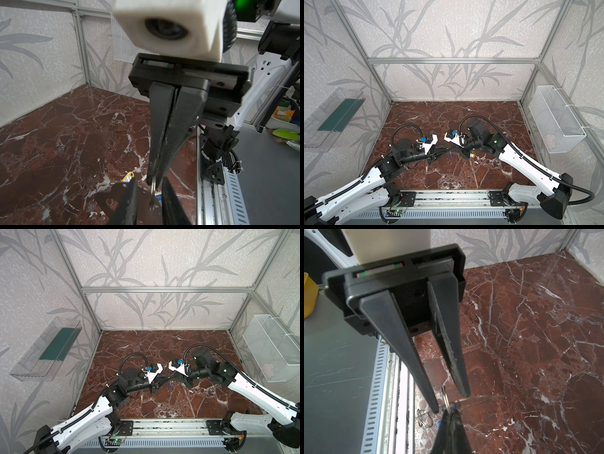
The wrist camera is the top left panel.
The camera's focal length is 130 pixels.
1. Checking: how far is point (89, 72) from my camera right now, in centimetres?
83.1 cm.
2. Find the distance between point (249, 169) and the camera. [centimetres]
44.4 cm.
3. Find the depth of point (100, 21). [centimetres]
66.2 cm.
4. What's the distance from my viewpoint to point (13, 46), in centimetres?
47.4 cm.
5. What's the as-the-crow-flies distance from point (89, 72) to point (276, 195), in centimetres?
101.8 cm.
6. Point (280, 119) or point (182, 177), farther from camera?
Point (280, 119).
